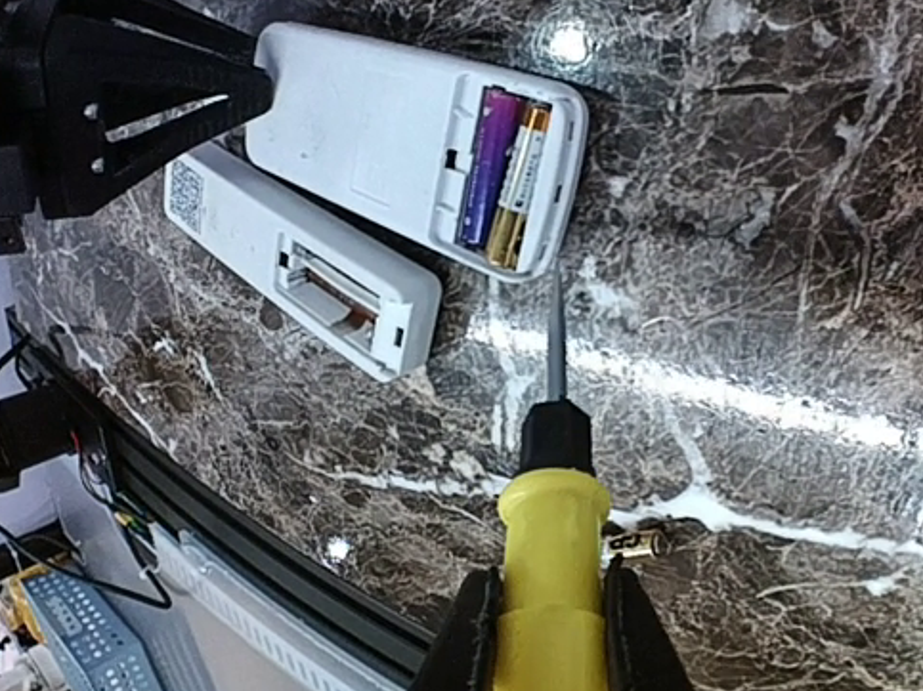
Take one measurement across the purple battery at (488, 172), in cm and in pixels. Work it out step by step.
Physical size ≈ 4.2 cm
Endpoints: (474, 246), (504, 93)
Size in pixels = √((504 - 474)² + (246 - 93)²) = 156 px
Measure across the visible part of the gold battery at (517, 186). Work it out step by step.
Physical size ≈ 4.5 cm
Endpoints: (499, 266), (536, 104)
Size in pixels = √((536 - 499)² + (266 - 104)²) = 166 px
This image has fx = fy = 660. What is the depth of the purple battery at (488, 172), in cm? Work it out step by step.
Distance = focal length × physical size / size in pixels = 660 × 4.2 / 156 = 17.8 cm
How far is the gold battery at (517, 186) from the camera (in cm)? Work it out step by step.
Distance = focal length × physical size / size in pixels = 660 × 4.5 / 166 = 17.9 cm
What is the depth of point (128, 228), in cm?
32.3
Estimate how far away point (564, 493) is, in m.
0.099
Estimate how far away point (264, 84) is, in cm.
20.1
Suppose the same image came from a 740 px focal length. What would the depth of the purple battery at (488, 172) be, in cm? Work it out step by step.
Distance = focal length × physical size / size in pixels = 740 × 4.2 / 156 = 19.9 cm
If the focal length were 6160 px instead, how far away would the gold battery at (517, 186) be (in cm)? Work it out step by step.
Distance = focal length × physical size / size in pixels = 6160 × 4.5 / 166 = 167.0 cm
